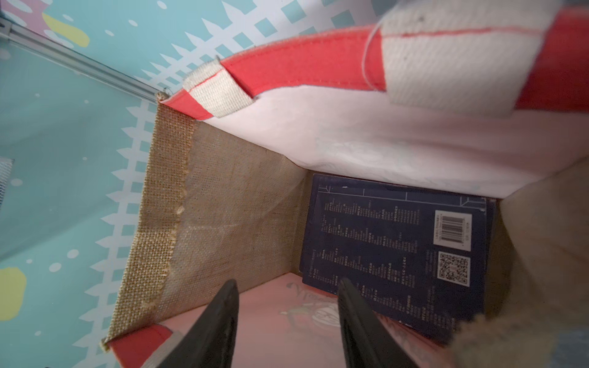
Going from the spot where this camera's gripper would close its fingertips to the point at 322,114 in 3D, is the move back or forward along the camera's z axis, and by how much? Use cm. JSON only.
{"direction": "forward", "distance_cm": 2.3}

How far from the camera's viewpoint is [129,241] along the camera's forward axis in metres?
0.627

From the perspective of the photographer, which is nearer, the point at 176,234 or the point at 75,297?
the point at 176,234

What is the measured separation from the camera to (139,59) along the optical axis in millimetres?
505

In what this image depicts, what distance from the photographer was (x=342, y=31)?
0.233 ft

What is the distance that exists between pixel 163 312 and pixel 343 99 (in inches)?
8.62

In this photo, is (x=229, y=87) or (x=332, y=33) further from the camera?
(x=229, y=87)

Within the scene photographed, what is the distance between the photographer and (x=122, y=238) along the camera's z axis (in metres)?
0.613

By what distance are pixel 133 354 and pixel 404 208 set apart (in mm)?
275

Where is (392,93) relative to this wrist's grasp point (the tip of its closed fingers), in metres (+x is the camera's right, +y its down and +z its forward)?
(0.039, -0.081, -0.015)

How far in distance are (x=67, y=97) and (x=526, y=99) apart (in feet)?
2.606

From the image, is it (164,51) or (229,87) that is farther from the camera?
(164,51)

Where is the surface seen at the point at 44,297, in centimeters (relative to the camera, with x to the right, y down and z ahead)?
(-58.9, 26.8, 49.6)

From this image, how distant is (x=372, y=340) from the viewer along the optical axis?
0.067 metres

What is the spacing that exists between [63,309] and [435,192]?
2.760 feet

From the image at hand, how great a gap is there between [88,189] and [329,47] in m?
0.733

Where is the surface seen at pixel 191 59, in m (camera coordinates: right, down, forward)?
(-0.227, -0.256, 0.475)

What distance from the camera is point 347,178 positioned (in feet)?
0.932

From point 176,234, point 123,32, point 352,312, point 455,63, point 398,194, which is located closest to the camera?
point 455,63

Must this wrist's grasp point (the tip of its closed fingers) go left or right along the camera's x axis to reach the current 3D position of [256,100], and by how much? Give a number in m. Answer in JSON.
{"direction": "left", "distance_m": 0.022}

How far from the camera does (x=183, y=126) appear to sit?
0.183 m

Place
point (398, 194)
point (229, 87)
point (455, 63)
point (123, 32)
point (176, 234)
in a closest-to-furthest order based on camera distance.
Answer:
1. point (455, 63)
2. point (229, 87)
3. point (176, 234)
4. point (398, 194)
5. point (123, 32)

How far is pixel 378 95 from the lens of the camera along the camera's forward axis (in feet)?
0.281

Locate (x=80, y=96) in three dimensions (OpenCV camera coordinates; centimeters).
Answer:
(-54.3, -19.9, 53.3)

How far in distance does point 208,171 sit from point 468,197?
0.265 meters

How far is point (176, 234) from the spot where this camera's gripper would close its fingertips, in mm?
142

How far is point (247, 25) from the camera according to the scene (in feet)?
1.178
